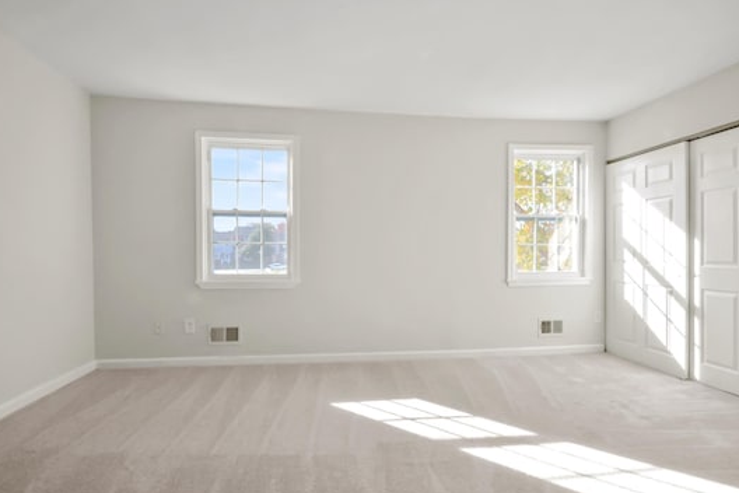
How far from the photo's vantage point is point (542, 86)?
4.02 m

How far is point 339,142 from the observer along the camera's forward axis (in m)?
4.84

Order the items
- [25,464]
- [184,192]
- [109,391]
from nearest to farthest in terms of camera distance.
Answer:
1. [25,464]
2. [109,391]
3. [184,192]

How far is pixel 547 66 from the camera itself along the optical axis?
3.58 m

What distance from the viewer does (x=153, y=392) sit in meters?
3.83

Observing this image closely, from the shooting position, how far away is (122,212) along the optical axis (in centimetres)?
456

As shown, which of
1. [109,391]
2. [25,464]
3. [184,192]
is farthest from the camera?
[184,192]

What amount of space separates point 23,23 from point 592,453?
4573 millimetres

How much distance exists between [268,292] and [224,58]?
2.31m

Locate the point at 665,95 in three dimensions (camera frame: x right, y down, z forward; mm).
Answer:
(2883, -1466, 4244)

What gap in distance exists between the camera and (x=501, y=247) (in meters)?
5.05

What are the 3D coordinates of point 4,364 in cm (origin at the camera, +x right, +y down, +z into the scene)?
(-261, 85, 331)

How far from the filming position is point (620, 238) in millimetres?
4912

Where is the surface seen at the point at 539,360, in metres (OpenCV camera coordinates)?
(1.85, 1.24, 4.82)

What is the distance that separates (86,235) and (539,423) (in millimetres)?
4356

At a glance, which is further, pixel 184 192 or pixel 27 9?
pixel 184 192

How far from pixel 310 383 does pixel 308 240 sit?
1498mm

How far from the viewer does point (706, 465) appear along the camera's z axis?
2.47m

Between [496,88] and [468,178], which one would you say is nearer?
[496,88]

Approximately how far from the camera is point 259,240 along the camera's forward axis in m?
4.83

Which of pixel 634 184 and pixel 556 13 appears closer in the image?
pixel 556 13

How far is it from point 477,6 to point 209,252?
11.3ft

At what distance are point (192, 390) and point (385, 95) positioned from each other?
319 cm
